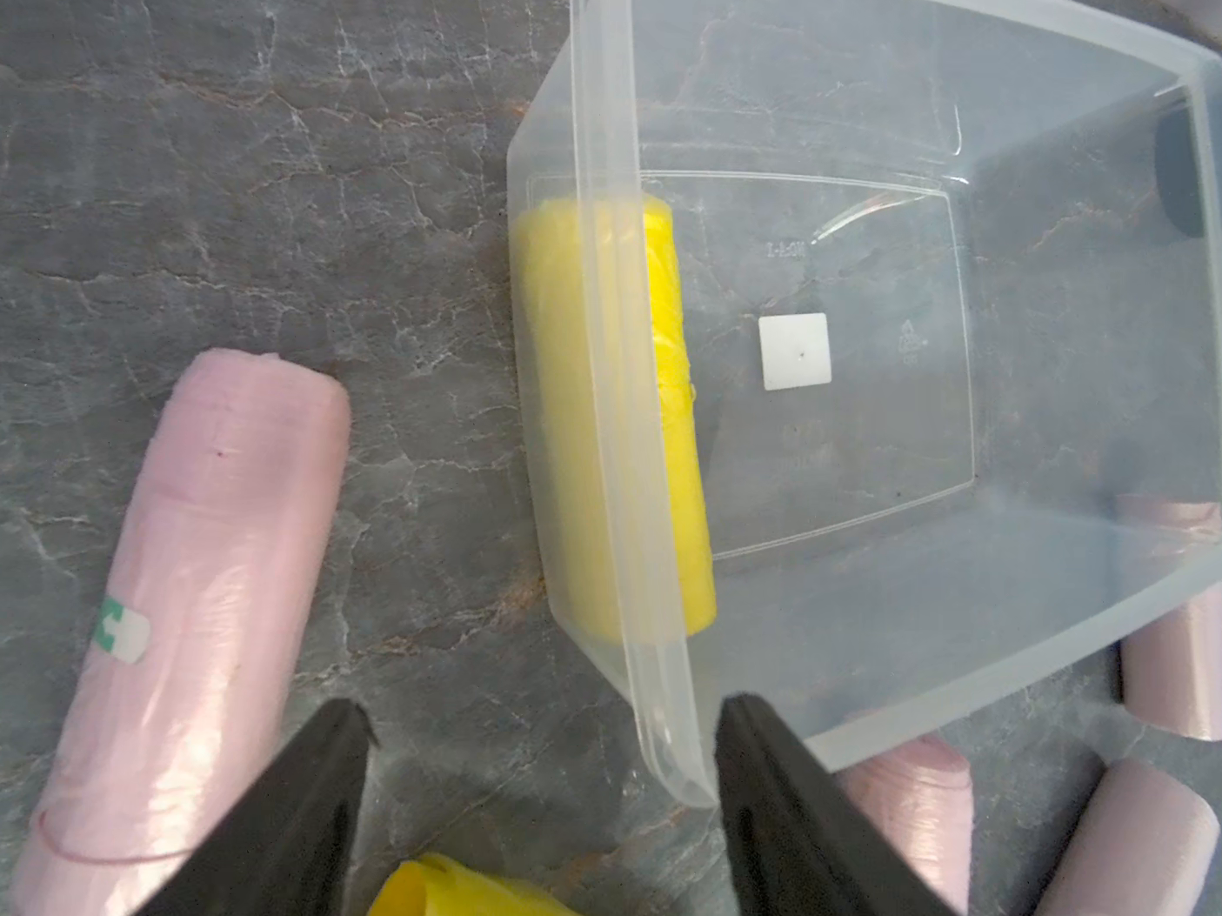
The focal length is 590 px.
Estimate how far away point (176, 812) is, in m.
0.130
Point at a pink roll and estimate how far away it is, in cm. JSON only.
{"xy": [174, 718], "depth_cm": 13.1}
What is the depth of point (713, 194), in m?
0.252
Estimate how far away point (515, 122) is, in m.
0.218
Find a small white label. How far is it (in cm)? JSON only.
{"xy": [789, 333], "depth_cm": 26.4}
